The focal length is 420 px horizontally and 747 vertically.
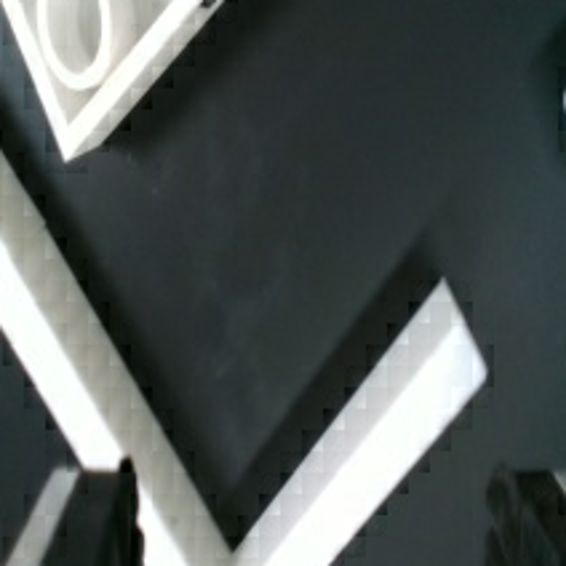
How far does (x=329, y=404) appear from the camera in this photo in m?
0.231

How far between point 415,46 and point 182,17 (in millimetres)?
106

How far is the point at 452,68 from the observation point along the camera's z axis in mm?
197

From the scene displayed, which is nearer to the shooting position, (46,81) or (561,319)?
(46,81)

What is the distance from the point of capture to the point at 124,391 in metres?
0.223

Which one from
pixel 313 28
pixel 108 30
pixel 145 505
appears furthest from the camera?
pixel 145 505

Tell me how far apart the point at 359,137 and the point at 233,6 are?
0.070m

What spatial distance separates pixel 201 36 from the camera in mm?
203

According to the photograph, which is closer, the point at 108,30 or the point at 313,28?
the point at 108,30

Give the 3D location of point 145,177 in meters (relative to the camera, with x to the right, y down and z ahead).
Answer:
(-0.071, -0.031, 0.218)

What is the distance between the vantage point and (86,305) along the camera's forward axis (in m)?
0.225

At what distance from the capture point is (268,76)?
8.04 inches

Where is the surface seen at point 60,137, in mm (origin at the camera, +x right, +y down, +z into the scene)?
(-98, -36, 186)

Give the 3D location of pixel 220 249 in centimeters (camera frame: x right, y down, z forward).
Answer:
(-3.3, -1.0, 22.2)

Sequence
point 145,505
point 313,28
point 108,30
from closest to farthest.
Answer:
point 108,30 → point 313,28 → point 145,505

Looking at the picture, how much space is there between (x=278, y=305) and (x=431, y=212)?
8.2 cm

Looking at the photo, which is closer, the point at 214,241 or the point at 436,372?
the point at 436,372

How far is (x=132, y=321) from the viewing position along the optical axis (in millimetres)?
232

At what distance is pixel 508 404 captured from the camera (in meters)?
0.223

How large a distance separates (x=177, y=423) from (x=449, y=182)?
0.533 feet

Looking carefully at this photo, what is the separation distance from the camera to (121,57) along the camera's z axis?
189 millimetres

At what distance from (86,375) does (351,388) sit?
136 millimetres

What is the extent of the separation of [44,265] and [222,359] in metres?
0.094
